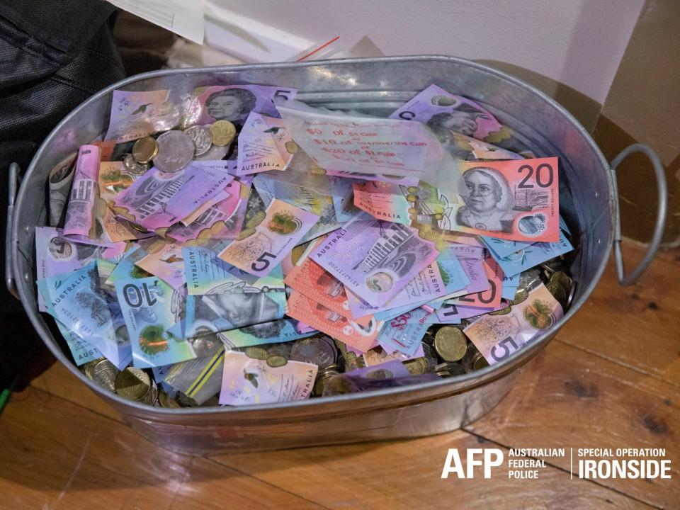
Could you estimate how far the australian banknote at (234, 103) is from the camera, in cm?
It's about 82.6 cm away.
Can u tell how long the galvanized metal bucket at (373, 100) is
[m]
I'd put the galvanized metal bucket at (373, 100) at 0.506 m.
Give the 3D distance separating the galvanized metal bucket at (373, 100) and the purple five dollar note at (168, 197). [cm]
It comes to 18.7 cm.
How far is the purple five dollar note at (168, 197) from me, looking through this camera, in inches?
The camera is 32.4 in from the purple five dollar note at (168, 197).
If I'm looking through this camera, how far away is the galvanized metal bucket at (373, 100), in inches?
That's 32.3 in.
